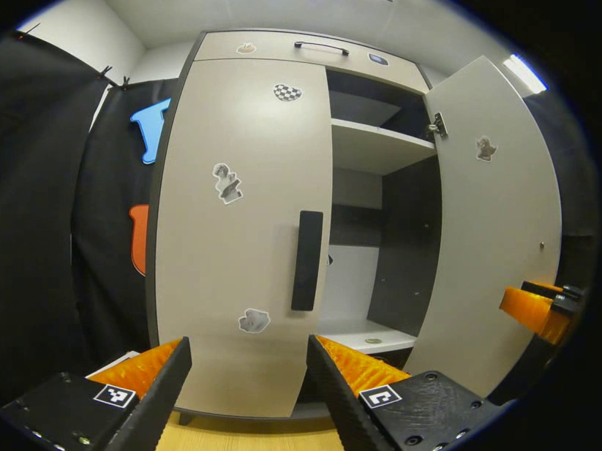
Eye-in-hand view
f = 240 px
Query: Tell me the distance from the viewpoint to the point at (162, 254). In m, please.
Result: 0.289 metres
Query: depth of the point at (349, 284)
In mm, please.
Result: 661 millimetres
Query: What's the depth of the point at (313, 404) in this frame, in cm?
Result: 43.6 centimetres
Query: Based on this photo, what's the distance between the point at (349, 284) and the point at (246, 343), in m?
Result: 0.415 metres
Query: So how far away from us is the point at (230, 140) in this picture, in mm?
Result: 310 millimetres
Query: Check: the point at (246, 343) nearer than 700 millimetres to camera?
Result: yes
